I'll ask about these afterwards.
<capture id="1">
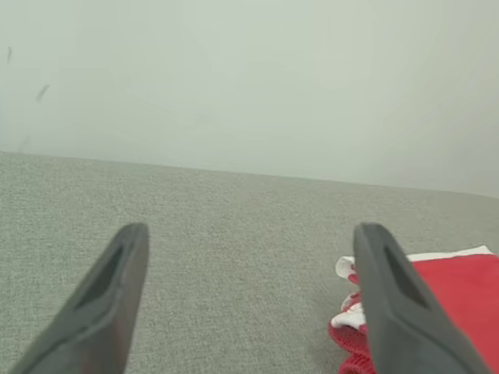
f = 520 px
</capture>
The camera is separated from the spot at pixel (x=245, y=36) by 559 mm.
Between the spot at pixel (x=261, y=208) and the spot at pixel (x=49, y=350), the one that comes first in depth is the spot at pixel (x=49, y=350).
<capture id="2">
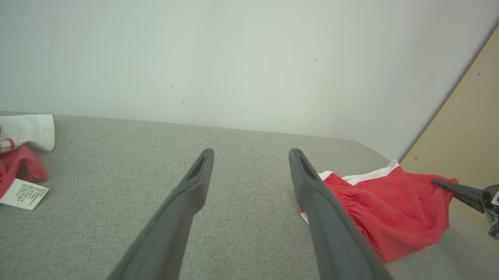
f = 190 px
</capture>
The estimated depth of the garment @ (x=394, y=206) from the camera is 257 mm.
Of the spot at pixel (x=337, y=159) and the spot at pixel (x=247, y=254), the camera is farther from the spot at pixel (x=337, y=159).
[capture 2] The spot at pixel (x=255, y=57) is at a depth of 497 mm.
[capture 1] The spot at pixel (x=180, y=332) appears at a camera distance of 265 mm.
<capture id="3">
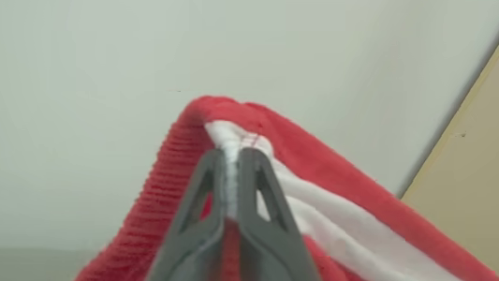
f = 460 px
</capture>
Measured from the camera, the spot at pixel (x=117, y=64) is 566 mm away.
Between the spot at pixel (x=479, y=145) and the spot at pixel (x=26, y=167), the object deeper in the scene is the spot at pixel (x=479, y=145).
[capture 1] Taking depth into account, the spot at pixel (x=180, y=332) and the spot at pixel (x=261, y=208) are 165 mm apart.
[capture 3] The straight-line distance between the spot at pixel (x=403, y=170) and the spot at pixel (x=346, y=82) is 405 mm.
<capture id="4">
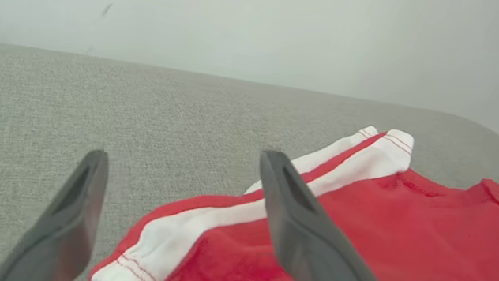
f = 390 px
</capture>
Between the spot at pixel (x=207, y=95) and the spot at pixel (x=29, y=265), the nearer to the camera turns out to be the spot at pixel (x=29, y=265).
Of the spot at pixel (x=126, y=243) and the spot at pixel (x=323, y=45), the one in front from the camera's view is the spot at pixel (x=126, y=243).
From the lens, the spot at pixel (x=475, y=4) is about 668 mm away.
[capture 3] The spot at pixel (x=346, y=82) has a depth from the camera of 903 mm.
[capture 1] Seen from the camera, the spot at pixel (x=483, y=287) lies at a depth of 304 mm.
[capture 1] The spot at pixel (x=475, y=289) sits 301 mm from the camera.
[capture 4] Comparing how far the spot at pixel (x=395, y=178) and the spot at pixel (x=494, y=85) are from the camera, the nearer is the spot at pixel (x=395, y=178).
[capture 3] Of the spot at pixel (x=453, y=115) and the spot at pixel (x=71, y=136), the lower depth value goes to the spot at pixel (x=71, y=136).
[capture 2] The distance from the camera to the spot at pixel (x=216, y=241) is 194 mm.
